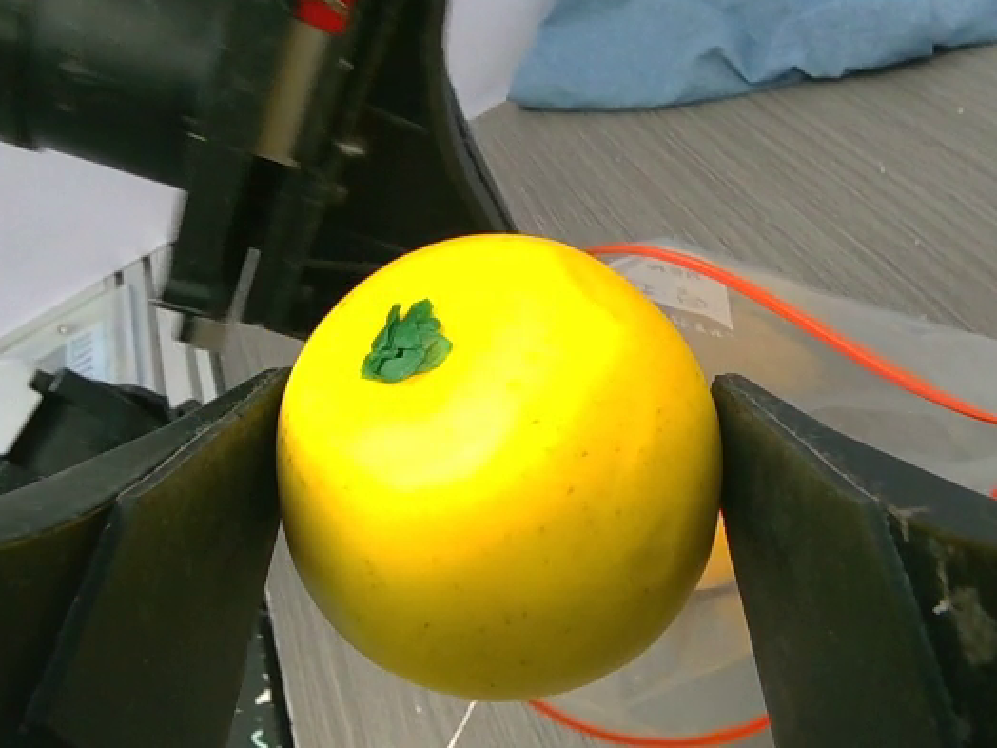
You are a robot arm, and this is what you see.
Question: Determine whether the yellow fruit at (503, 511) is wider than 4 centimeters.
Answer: Yes.

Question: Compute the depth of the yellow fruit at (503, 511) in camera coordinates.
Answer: 10.0 centimeters.

